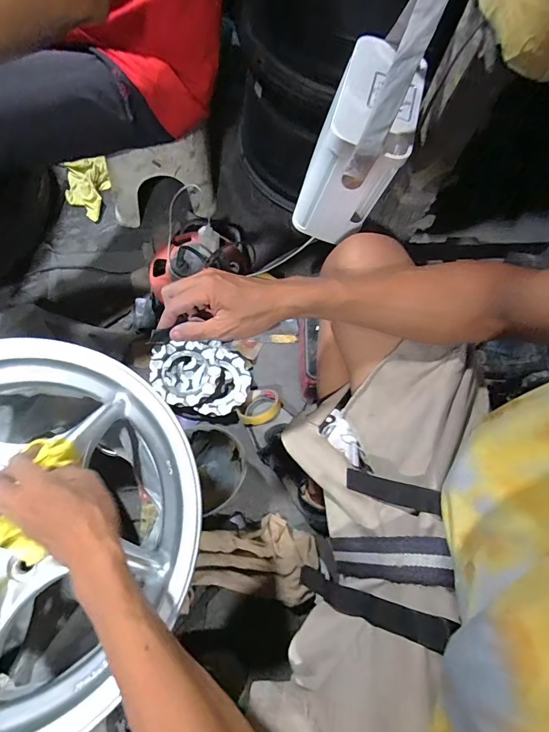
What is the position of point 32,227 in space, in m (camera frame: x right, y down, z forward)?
(-0.537, -0.306, 0.790)

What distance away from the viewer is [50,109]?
50.7 centimetres

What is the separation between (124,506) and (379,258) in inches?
23.47

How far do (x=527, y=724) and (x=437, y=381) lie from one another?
0.979 ft

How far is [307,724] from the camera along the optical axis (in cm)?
36.9

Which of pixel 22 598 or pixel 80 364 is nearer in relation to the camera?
pixel 22 598

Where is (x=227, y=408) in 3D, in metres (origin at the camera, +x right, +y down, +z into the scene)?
(-0.098, 0.082, 0.744)

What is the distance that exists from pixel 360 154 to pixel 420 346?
9.05 inches

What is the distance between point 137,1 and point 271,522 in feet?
2.67

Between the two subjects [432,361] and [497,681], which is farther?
[432,361]

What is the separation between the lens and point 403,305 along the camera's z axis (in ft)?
1.34

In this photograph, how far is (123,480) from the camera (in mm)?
706

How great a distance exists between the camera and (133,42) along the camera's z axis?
0.51 metres

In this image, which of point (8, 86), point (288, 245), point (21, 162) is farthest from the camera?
point (288, 245)

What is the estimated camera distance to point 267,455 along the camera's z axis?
0.71m

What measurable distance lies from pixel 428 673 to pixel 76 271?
0.89m

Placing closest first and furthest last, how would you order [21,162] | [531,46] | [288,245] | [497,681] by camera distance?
[497,681] < [531,46] < [21,162] < [288,245]

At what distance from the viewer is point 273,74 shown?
689 millimetres

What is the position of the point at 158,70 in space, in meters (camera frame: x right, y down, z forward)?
(-0.174, -0.438, 0.546)

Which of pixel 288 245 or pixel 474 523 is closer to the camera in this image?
pixel 474 523

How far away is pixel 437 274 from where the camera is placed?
16.14 inches

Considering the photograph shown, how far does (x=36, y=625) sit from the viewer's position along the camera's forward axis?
51.2 centimetres

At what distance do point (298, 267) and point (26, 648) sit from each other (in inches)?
34.16
